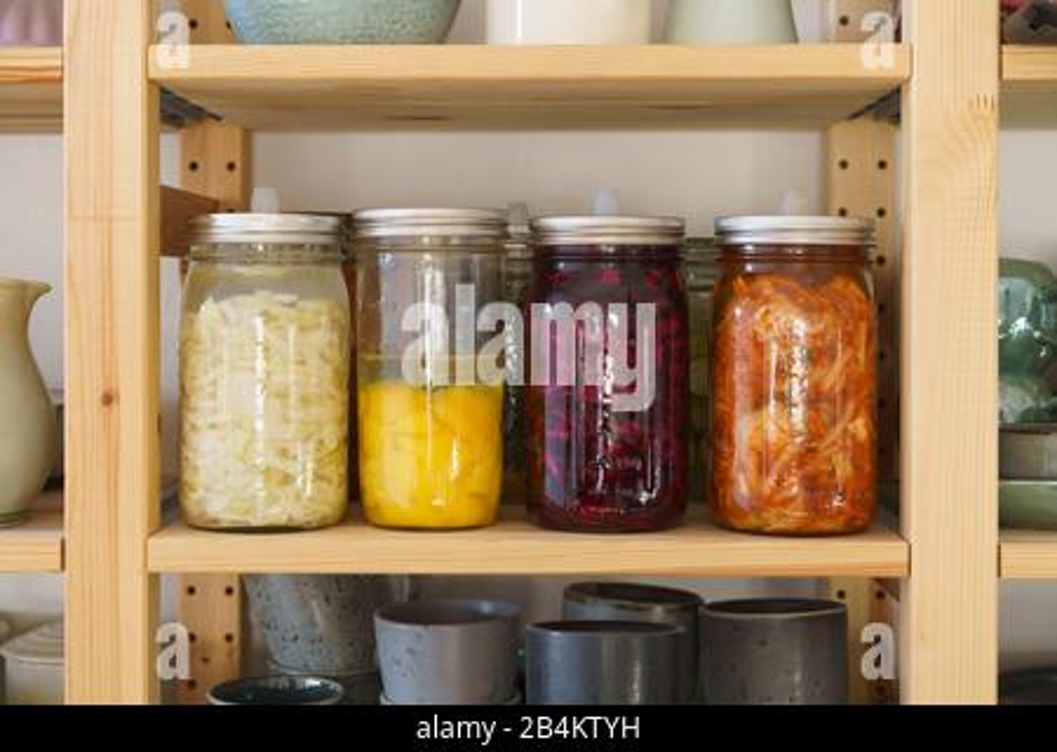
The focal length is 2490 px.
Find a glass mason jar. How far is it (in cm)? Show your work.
Pixel: (795, 377)
Edges: (795, 217), (795, 534)
Size in the image = 534 − 217 = 317 px
Real size ≈ 17.9 cm
Distance from the camera = focal length × real size / size in the image = 2490 × 17.9 / 317 = 140.6 cm
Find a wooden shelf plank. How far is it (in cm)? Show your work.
Pixel: (532, 88)
Edges: (158, 81), (905, 81)
Size in the image = 905 − 158 = 747 px
Real size ≈ 42.4 cm
Distance from the camera = focal length × real size / size in the image = 2490 × 42.4 / 747 = 141.3 cm
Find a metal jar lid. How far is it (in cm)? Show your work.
Pixel: (609, 231)
Edges: (534, 231), (684, 231)
Size in the image = 684 − 534 = 150 px
Real size ≈ 8.5 cm
Distance from the camera = focal length × real size / size in the image = 2490 × 8.5 / 150 = 141.1 cm
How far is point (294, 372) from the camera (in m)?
1.409
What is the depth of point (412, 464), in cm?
140.8
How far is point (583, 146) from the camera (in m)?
1.671
